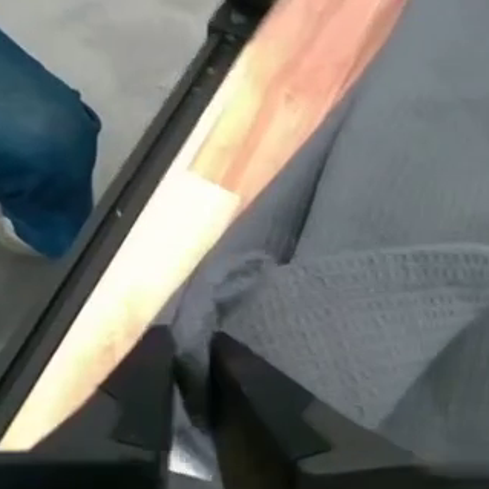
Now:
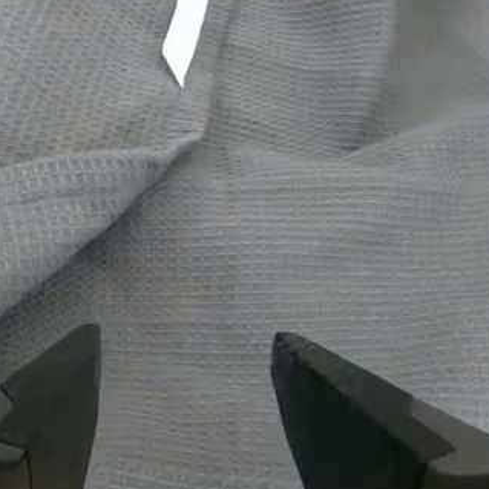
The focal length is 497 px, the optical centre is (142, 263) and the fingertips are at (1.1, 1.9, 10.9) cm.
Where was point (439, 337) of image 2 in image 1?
out of view
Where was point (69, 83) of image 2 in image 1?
[426, 181]
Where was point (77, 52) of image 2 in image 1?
[433, 156]
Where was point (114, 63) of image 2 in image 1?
[467, 168]
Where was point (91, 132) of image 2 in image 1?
[445, 226]
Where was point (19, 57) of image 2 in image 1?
[382, 154]
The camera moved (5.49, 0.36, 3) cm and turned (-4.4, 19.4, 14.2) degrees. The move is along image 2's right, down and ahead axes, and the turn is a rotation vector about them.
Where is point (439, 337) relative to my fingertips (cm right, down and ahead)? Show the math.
Same point in image 1: out of view, so can't triangulate
Depth ~ 17.4 cm
Right of the camera = (x - centre x) * depth / focal length = (439 - 142) * 17.4 / 497 = 10.4 cm
Down from the camera = (y - centre y) * depth / focal length = (337 - 263) * 17.4 / 497 = 2.6 cm
Offset = (right, down, depth) - fingertips = (10.4, 2.6, 17.4) - (1.1, 1.9, 10.9) = (9.3, 0.7, 6.5) cm
Between the fingers? no
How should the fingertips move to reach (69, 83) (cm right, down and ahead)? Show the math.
Same point in image 1: (426, 181)
Lens distortion: small
Corrected for the turn = (426, 181) rotated by (4.4, -19.4, -14.2) degrees = (208, 111)
Shift in x = 208 - 69 = 139 px
Pixels from centre = 208 - 142 = 66 px
Depth = (focal length * move right - pixels from centre * move ahead) / shift = (497 * 5.49 - 66 * 3) / 139 = (2728.53 - 198) / 139 = 2530.53 / 139 = 18.2 cm
Right of the camera = (x - centre x) * depth / focal length = (69 - 142) * 18.2 / 497 = -2.7 cm
Down from the camera = (y - centre y) * depth / focal length = (83 - 263) * 18.2 / 497 = -6.6 cm
Offset = (right, down, depth) - fingertips = (-2.7, -6.6, 18.2) - (1.1, 1.9, 10.9) = (-3.8, -8.5, 7.3) cm
Between the fingers? no
